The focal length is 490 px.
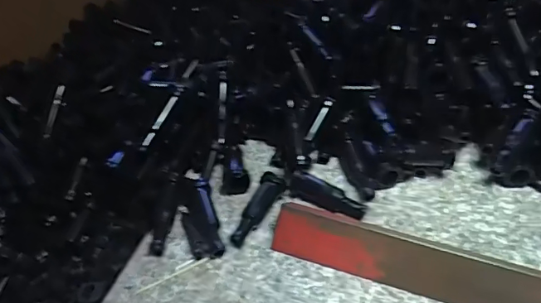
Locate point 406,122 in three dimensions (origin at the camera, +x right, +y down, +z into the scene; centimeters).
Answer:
(12.2, -2.6, 43.7)

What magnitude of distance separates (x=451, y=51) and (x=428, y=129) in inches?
3.31

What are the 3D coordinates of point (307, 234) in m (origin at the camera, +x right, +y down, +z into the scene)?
(0.028, 0.064, 0.372)

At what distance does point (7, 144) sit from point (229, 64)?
0.207 meters

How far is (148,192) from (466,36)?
33.1 cm

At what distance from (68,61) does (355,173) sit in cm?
34.4

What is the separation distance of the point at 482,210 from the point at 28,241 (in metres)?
0.373

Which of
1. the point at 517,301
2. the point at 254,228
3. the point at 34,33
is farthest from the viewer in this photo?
the point at 34,33

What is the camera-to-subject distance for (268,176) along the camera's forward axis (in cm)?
40.9

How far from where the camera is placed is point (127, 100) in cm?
43.9

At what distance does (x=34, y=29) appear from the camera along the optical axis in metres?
0.580

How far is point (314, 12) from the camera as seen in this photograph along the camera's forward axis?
49.9cm

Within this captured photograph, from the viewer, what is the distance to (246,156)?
45.6cm

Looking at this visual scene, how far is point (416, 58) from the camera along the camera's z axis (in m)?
0.462

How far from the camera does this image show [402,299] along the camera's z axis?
0.343m

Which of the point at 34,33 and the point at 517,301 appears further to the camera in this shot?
the point at 34,33

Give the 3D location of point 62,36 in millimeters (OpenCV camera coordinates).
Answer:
(-267, -148, 627)

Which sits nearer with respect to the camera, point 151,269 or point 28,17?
point 151,269

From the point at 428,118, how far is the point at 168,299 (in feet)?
0.898

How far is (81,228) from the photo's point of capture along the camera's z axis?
39.9cm

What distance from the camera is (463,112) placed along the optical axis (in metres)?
0.443

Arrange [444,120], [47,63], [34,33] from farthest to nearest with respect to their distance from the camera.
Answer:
[34,33] > [47,63] > [444,120]

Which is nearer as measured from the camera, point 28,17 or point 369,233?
point 369,233
